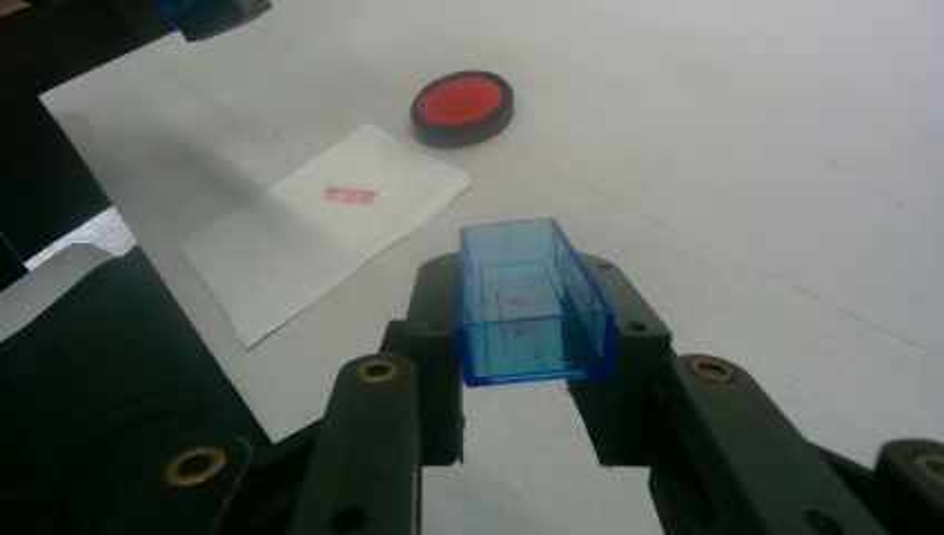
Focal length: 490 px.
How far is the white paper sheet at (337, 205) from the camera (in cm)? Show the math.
Physical size ≈ 14.8 cm
Edge pixels: (212, 295), (415, 150)
Apparent size = sqrt((415 - 212)^2 + (295 - 150)^2) = 249 px
Distance = focal length * physical size / apparent size = 490 * 14.8 / 249 = 29.1 cm
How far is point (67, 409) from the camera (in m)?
0.236
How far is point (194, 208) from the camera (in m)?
0.320
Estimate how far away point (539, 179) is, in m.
0.278
